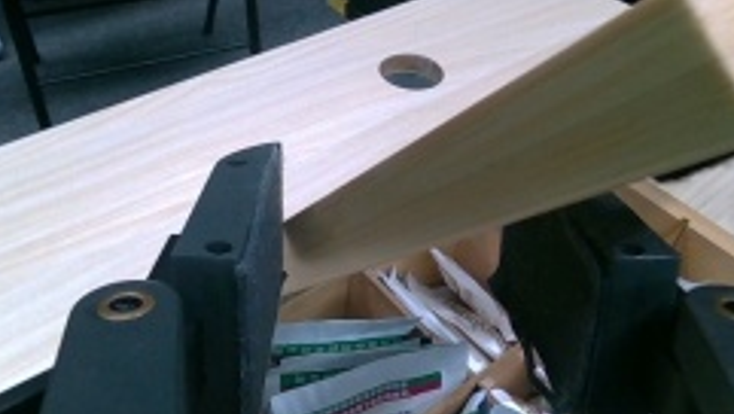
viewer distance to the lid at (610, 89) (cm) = 5.3
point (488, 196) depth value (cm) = 7.2
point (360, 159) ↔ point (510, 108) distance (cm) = 36.9
